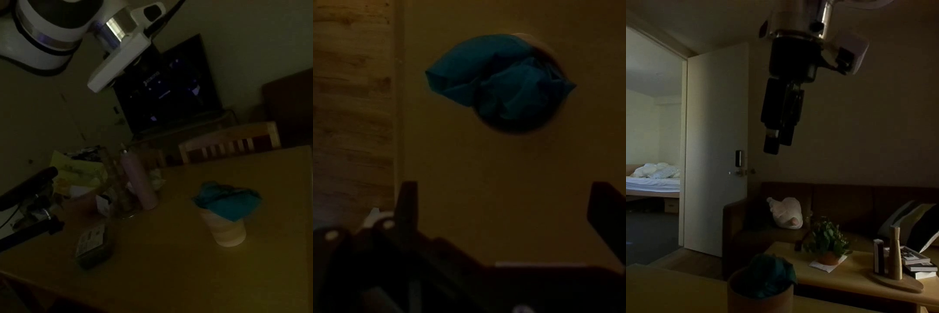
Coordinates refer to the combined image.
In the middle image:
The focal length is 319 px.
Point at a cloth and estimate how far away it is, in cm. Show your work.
Position in the image: (505, 78)
Opposite edges: (451, 49), (555, 111)
Size in the image = sqrt((555 - 451)**2 + (111 - 49)**2) = 121 px
Real size ~ 12.9 cm
Distance = focal length * real size / size in the image = 319 * 12.9 / 121 = 34.0 cm
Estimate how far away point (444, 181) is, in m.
0.59
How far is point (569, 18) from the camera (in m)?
0.41
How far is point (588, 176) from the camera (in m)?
0.52
